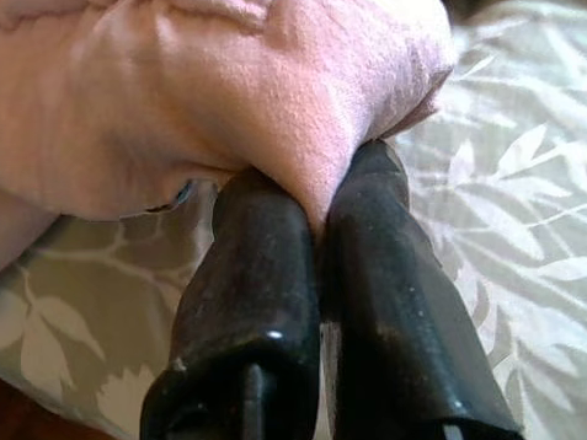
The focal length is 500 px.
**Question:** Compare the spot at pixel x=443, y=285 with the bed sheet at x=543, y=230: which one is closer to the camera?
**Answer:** The spot at pixel x=443, y=285 is in front.

